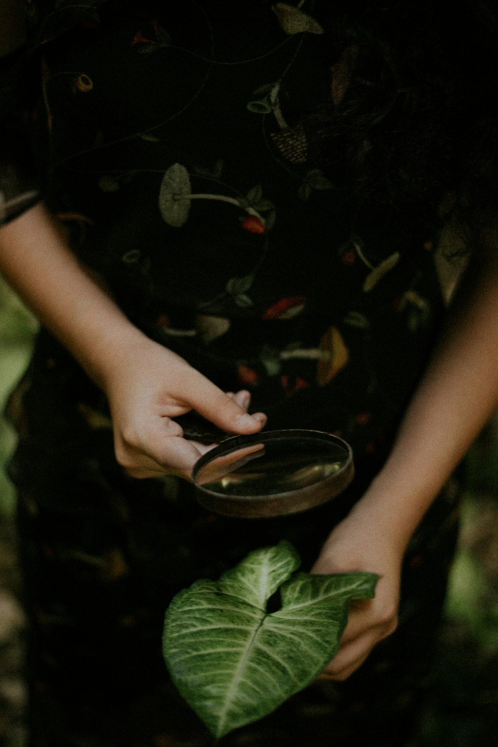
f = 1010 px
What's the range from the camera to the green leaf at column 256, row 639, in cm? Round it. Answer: 53 centimetres.
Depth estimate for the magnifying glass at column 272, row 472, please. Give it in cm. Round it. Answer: 58 centimetres.
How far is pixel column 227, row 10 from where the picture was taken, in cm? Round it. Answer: 59 centimetres.
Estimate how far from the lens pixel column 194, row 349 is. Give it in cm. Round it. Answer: 69 centimetres.
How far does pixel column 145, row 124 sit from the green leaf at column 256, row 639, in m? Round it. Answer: 0.31 metres.
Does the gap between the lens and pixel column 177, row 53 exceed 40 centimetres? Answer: Yes.
